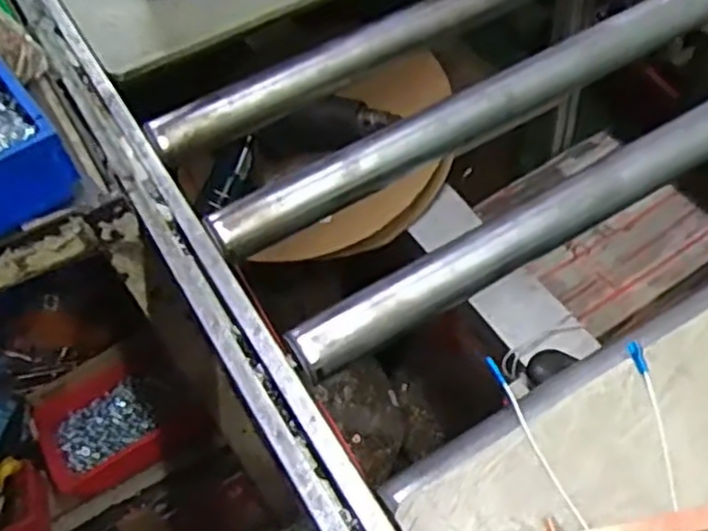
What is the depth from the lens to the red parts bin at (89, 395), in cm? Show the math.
Edge pixels: (70, 379), (118, 483)
Physical span parallel to the image plane: about 14.2 cm
Span in pixels = sqrt((118 - 70)^2 + (483 - 379)^2) = 115 px
Focal length: about 720 px
Depth = focal length * physical span / span in pixels = 720 * 14.2 / 115 = 88.9 cm
